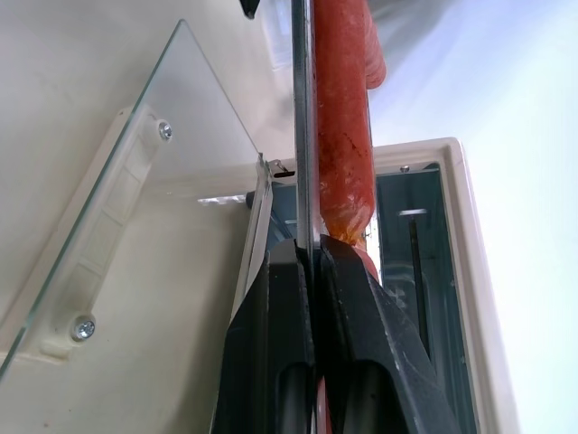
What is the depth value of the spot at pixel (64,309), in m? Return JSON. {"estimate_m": 0.171}
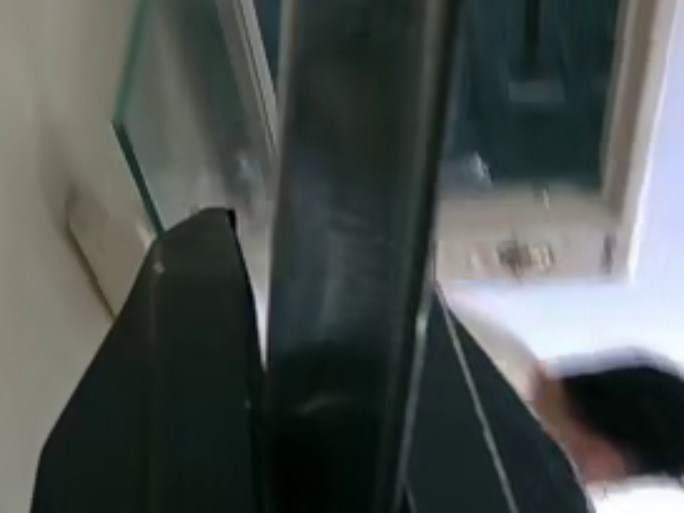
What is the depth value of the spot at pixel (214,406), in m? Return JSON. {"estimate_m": 0.067}
